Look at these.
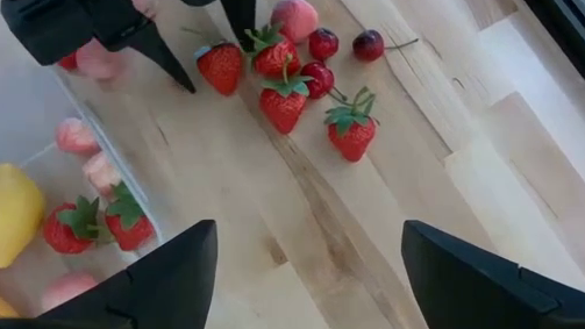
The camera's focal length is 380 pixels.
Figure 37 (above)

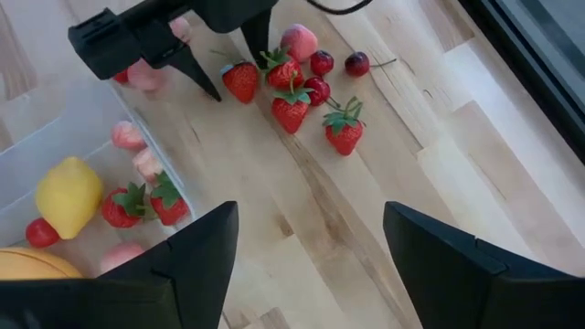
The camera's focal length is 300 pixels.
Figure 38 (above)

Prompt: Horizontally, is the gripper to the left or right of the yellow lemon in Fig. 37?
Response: right

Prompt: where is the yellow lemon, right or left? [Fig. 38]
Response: left

